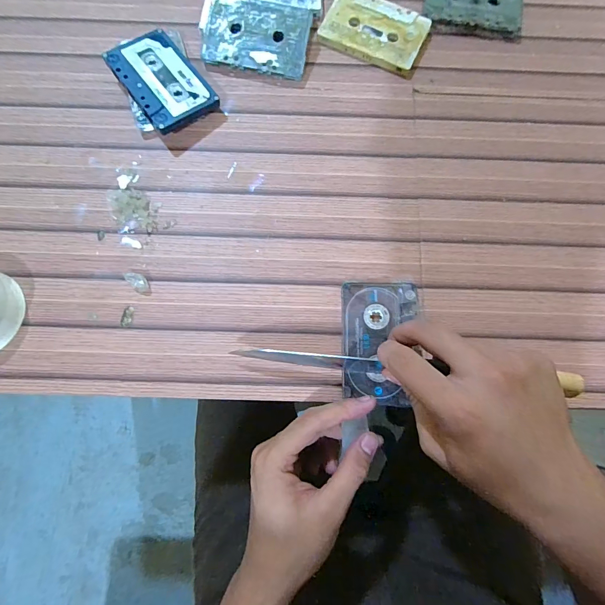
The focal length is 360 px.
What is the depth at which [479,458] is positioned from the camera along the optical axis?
20.0cm

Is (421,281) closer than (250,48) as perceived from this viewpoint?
Yes

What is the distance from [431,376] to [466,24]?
0.37 meters

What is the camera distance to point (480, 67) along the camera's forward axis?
36.3 centimetres

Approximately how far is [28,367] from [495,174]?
44.5cm

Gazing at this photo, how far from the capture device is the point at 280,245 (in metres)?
0.32

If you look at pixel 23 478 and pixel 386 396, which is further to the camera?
pixel 23 478

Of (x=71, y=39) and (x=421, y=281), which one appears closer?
(x=421, y=281)

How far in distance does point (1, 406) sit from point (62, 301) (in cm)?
98.3

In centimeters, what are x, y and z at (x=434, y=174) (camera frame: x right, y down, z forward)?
(12.5, -12.0, 33.7)

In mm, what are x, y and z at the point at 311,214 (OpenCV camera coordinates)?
(8, -81, 327)

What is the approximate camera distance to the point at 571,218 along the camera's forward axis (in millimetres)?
330

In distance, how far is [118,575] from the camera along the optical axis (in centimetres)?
91.2

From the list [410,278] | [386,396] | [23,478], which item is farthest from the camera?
[23,478]

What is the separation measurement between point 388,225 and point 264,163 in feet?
0.42

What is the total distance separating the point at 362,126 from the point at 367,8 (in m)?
0.13

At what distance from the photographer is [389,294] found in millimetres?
302

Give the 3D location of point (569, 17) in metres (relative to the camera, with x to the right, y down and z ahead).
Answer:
(0.279, -0.299, 0.374)

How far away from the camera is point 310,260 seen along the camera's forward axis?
0.32 m

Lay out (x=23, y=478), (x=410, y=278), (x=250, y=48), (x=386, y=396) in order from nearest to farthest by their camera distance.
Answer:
1. (x=386, y=396)
2. (x=410, y=278)
3. (x=250, y=48)
4. (x=23, y=478)

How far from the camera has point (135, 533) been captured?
933 mm

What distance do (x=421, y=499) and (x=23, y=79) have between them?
61.4 centimetres

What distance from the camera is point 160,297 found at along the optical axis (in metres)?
0.31
